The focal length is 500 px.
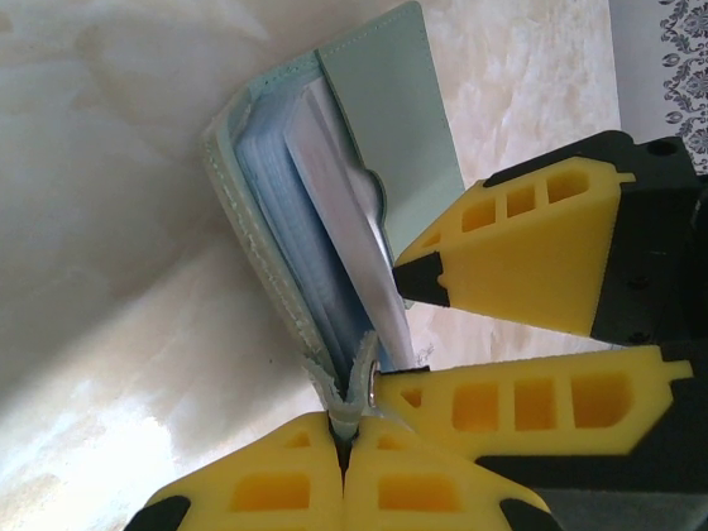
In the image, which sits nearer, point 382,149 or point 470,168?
point 382,149

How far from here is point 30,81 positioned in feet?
0.323

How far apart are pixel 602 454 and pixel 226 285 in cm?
9.8

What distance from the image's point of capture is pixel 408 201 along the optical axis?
8.08 inches

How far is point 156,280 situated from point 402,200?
0.359 ft

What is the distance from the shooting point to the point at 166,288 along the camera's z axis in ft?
0.405

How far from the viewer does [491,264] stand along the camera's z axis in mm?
139

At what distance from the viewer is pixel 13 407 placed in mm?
97

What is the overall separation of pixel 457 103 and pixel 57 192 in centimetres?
19.0

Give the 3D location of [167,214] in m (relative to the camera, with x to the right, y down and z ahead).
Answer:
(-0.047, -0.013, 0.123)

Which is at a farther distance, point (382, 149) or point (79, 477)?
point (382, 149)

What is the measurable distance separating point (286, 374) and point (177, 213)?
62mm

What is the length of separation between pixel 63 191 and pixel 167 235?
0.086 ft

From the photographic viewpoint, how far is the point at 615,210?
12.0cm

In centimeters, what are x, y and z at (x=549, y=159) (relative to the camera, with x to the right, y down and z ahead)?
(5.4, -2.9, 13.8)

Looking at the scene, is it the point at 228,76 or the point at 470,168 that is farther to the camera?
the point at 470,168

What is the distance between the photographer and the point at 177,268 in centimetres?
12.6

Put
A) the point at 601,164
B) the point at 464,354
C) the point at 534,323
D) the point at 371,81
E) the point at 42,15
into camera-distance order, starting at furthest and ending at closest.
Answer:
1. the point at 464,354
2. the point at 371,81
3. the point at 534,323
4. the point at 601,164
5. the point at 42,15

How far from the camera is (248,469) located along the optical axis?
0.231 feet

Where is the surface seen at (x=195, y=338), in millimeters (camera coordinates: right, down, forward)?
(-42, 19, 130)

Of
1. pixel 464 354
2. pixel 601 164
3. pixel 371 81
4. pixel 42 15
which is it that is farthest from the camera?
pixel 464 354

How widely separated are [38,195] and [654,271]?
148mm

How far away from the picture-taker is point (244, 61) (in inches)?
5.56
